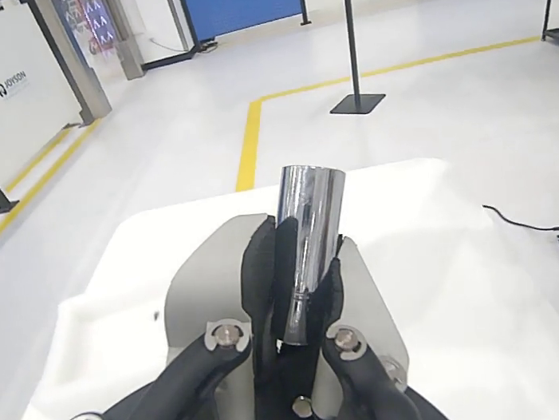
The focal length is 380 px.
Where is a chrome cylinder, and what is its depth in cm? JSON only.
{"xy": [308, 191], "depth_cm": 10.6}
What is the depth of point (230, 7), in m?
4.695
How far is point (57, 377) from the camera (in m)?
0.425
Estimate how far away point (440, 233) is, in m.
0.503
